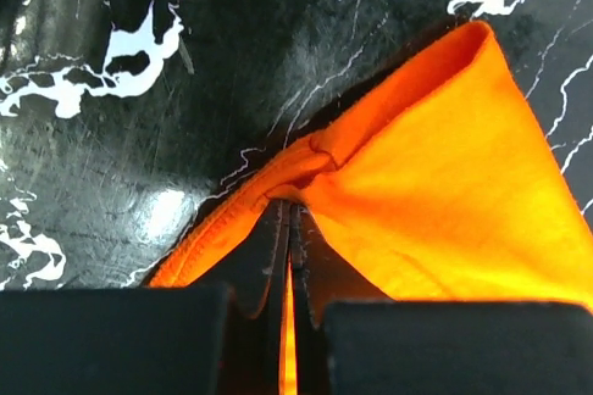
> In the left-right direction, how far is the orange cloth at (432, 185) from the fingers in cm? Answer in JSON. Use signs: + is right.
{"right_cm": 4.6}
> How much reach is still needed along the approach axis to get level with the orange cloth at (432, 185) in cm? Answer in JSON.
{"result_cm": 1.0}
